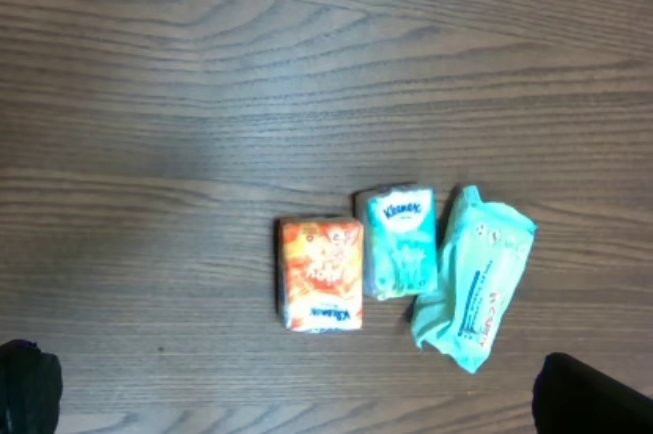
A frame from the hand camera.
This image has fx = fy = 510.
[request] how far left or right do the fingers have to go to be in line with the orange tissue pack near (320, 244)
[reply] Should be 1.7 cm right.
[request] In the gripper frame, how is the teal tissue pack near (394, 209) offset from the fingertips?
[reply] Move the gripper 6.6 cm right, 8.7 cm down and 23.0 cm forward.
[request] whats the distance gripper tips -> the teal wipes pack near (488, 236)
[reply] It measures 30.7 cm.
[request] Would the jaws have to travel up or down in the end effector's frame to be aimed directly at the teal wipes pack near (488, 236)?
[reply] In the end effector's frame, pointing straight at the teal wipes pack near (488, 236) requires the gripper to move down.
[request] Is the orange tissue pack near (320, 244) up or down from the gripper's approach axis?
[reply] You'd move down.
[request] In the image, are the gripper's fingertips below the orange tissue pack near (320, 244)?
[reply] Yes.
